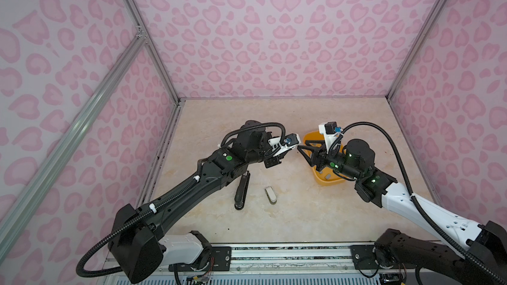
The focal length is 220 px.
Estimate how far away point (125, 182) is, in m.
0.86
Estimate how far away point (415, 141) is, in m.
1.07
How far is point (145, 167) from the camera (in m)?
0.99
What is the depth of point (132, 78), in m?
0.91
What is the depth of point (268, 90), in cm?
123.6
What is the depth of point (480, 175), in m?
0.76
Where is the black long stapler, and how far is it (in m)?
(242, 189), 0.868 m
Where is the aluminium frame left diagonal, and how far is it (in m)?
(141, 38), 0.915 m
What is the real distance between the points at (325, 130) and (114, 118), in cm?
74.2
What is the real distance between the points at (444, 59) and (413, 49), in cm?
16.3
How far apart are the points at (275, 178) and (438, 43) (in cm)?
87.3
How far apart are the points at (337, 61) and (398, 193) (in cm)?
72.4
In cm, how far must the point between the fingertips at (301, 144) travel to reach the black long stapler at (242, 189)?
30.8
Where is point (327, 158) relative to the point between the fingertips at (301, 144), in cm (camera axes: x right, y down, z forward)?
6.5, 3.2, -8.1
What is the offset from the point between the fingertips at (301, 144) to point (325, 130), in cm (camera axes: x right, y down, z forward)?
6.0, -5.3, -8.9
